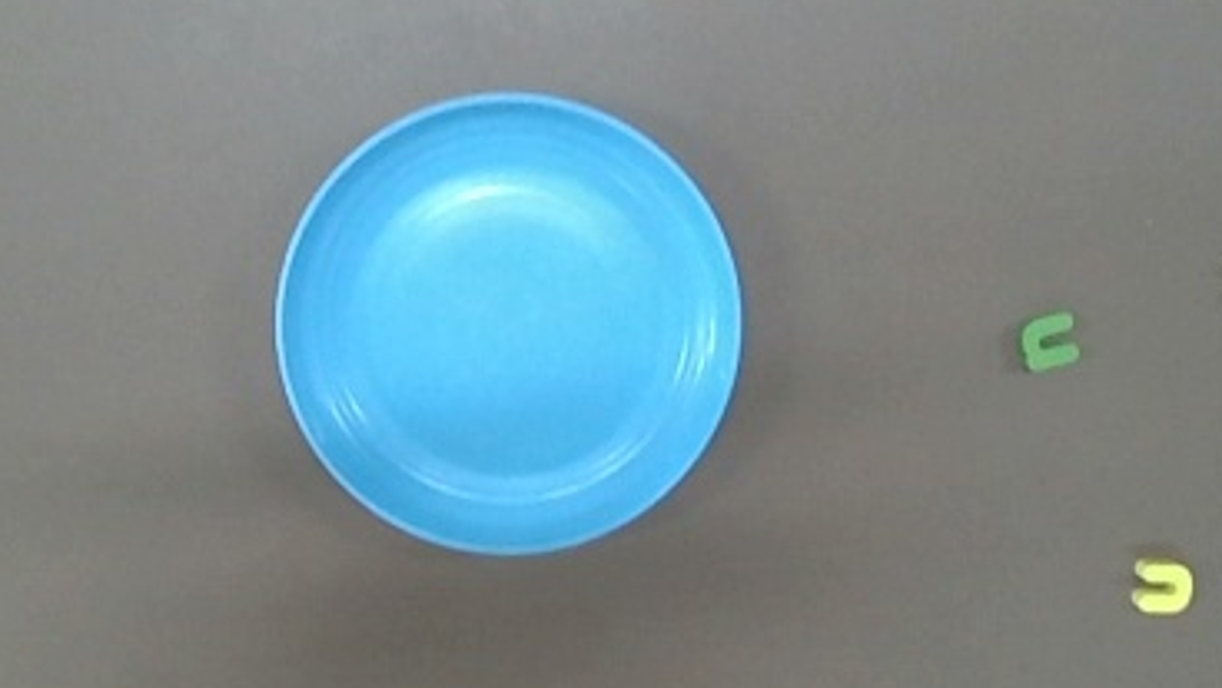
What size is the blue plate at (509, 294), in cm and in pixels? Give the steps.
Real size ~ 19.6 cm
Edges: (277, 324), (738, 324)
Apparent size = 738 - 277 = 461 px
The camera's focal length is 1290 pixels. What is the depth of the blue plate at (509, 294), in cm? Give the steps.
Distance = focal length * real size / apparent size = 1290 * 19.6 / 461 = 54.8 cm
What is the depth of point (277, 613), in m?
0.591
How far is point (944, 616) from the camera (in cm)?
59.5
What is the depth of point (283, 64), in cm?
55.2
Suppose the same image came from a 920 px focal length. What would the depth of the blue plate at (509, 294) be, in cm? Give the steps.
Distance = focal length * real size / apparent size = 920 * 19.6 / 461 = 39.1 cm
